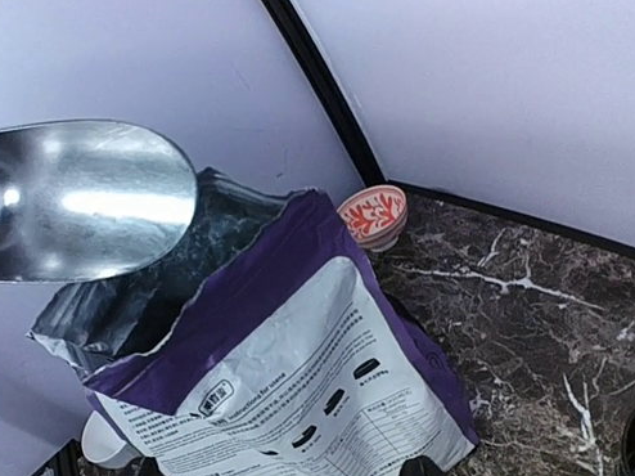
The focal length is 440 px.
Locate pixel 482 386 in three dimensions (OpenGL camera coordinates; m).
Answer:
(0.169, -0.147, -0.407)

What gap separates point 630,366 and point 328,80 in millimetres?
599

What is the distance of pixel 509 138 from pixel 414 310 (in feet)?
0.805

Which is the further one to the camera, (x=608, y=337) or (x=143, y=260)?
(x=608, y=337)

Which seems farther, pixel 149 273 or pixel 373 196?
pixel 373 196

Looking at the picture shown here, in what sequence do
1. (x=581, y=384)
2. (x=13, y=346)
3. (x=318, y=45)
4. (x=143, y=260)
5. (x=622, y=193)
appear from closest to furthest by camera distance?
(x=143, y=260), (x=581, y=384), (x=622, y=193), (x=13, y=346), (x=318, y=45)

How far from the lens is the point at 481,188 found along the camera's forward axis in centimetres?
61.9

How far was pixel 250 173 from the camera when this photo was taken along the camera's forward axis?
2.286ft

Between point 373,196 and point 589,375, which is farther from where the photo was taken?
point 373,196

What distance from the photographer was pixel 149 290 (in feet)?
0.910

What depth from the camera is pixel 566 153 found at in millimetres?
450

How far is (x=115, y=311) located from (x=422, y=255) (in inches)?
16.81

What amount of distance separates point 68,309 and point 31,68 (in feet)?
1.370

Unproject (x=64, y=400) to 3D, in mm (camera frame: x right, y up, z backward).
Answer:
(-409, -265, -603)

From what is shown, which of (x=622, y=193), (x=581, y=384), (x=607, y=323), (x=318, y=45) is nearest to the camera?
(x=581, y=384)

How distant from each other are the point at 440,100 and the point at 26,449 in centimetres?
85.7

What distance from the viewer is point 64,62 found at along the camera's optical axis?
1.631ft

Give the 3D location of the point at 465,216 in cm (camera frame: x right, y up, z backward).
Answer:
(21.2, 3.1, -60.7)

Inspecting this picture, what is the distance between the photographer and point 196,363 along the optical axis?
0.659 ft

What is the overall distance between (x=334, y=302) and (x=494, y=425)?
255 mm

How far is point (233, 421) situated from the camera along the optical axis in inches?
8.42

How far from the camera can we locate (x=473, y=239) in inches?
22.27

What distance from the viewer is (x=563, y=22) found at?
0.344m
